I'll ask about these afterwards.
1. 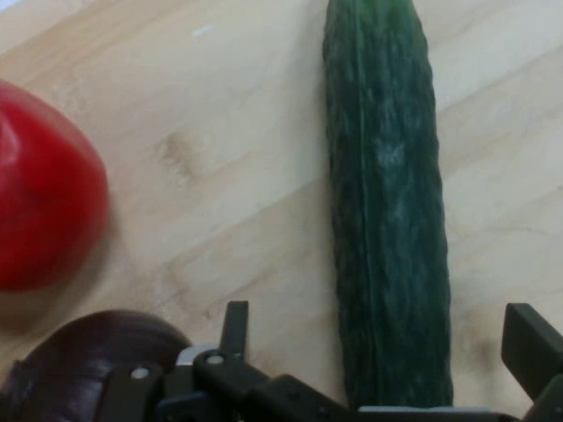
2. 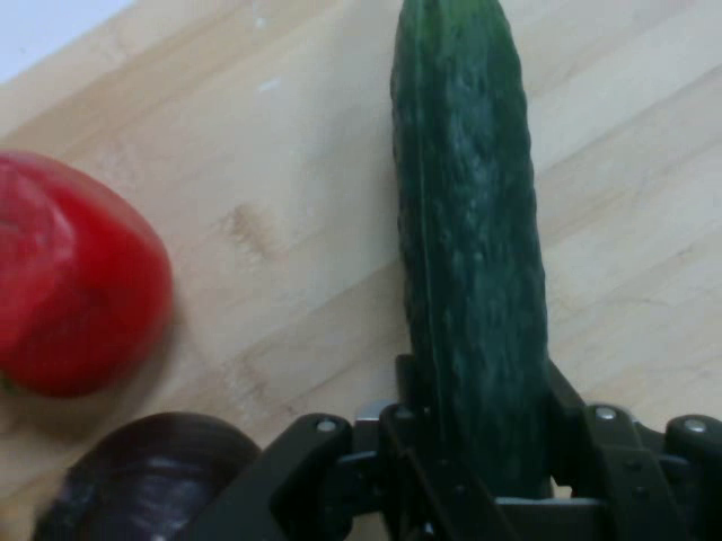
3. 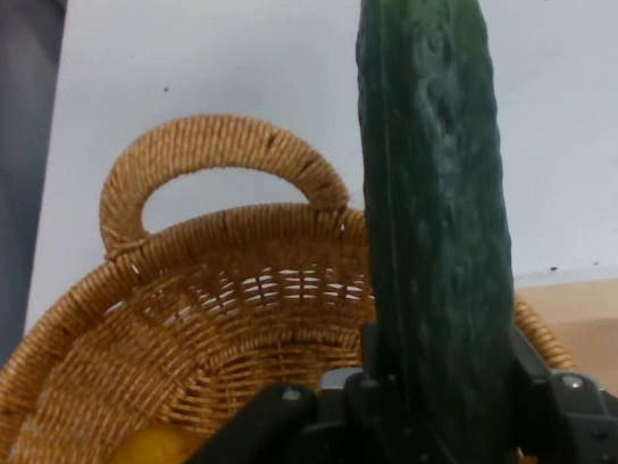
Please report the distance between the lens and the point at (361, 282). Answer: ~12.7 in
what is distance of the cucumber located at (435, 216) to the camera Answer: ~5.3 in
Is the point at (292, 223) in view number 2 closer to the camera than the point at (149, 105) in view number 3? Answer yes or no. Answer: Yes
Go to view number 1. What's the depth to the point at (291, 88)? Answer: ~9.4 in
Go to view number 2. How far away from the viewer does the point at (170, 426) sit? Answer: ~7.7 in
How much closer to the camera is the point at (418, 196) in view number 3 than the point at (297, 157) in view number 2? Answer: 4.5 in
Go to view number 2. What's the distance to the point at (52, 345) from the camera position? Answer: ~7.8 in
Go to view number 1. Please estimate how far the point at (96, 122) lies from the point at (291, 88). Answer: ~3.3 in
